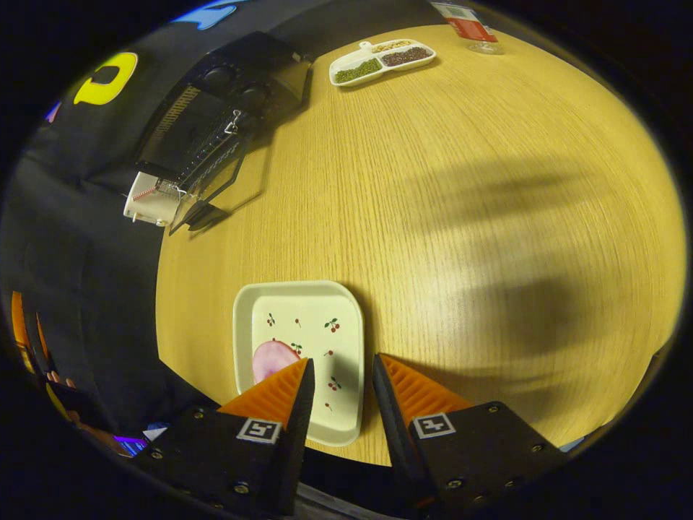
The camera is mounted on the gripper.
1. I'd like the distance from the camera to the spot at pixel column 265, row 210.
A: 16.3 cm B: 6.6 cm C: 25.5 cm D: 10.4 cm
C
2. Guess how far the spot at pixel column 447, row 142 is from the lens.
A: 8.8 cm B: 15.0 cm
B
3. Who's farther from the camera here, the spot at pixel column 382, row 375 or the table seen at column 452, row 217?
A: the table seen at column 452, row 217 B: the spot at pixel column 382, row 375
A
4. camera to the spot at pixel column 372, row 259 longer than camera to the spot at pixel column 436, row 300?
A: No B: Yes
B
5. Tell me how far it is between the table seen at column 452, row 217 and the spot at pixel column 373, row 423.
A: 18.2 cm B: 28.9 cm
A
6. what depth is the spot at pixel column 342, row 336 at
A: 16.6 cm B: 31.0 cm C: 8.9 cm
A
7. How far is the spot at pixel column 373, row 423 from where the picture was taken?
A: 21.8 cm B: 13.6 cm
B
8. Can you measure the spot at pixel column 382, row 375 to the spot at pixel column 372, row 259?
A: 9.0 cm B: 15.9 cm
A
